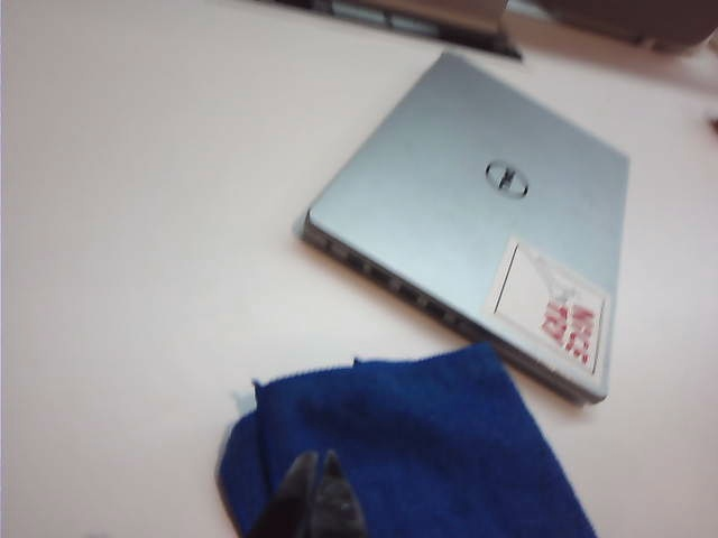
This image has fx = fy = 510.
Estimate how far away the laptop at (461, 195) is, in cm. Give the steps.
Physical span ≈ 22.7 cm
Edge pixels: (367, 140), (616, 288)
Apparent span = √((616 − 367)² + (288 − 140)²) = 290 px
Distance = focal length × physical span / apparent span = 510 × 22.7 / 290 = 39.9 cm
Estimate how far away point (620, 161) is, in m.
0.53
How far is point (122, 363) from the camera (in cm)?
25.2
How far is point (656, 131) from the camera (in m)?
0.66
